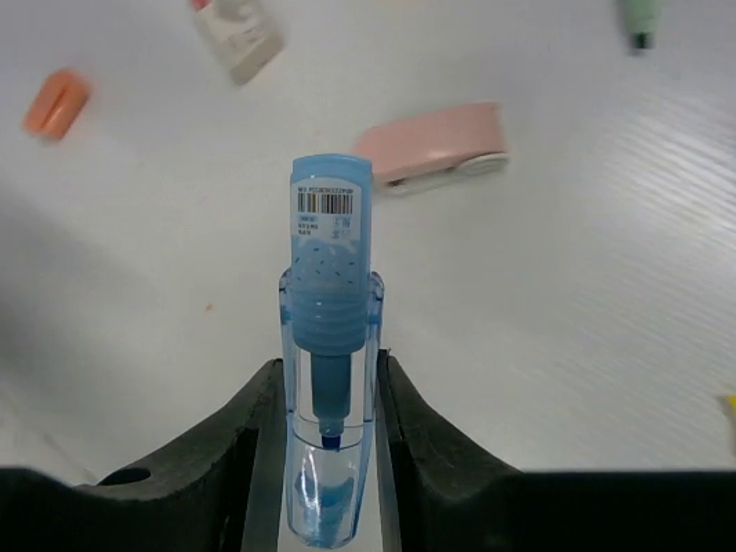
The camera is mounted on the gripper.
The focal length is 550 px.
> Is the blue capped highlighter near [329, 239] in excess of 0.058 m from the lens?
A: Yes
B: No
A
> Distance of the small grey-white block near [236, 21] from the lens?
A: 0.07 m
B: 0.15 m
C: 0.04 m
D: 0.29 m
D
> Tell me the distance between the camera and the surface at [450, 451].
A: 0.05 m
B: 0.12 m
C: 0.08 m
C
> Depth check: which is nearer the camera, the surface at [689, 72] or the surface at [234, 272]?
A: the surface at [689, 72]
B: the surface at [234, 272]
A
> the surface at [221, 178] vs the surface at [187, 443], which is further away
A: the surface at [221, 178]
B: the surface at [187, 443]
A
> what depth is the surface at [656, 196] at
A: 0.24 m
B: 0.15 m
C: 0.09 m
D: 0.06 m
A
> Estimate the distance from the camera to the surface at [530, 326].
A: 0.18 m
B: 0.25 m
B
